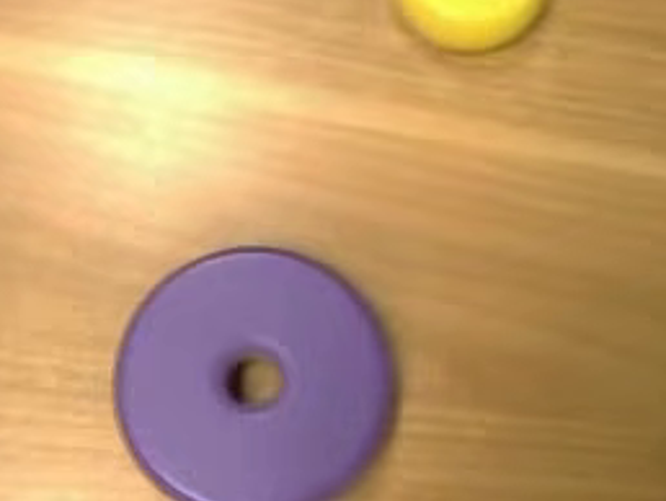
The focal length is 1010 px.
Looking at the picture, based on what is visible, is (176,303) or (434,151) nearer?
(176,303)

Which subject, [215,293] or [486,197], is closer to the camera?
[215,293]

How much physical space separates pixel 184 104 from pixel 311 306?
80 mm

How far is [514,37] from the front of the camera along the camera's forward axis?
31.5 cm

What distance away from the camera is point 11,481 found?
0.283m

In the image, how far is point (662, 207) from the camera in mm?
310

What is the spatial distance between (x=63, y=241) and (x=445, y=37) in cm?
13.0

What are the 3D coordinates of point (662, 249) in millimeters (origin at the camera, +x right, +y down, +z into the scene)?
(99, 0, 306)

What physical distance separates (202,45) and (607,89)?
127 mm

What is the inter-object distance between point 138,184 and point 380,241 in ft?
0.246

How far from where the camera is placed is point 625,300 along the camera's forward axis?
302 millimetres

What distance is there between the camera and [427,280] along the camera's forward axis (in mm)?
302

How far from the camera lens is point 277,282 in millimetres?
280

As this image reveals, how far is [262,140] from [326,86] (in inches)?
1.04

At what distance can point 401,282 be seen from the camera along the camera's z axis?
0.301 metres

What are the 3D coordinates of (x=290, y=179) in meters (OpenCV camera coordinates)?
(-0.013, -0.021, 0.309)

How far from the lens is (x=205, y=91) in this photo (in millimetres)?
316

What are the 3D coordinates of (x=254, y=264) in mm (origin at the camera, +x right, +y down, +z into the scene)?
(-22, 4, 282)

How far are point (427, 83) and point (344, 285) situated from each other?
0.248 feet

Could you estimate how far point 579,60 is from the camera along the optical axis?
0.322m
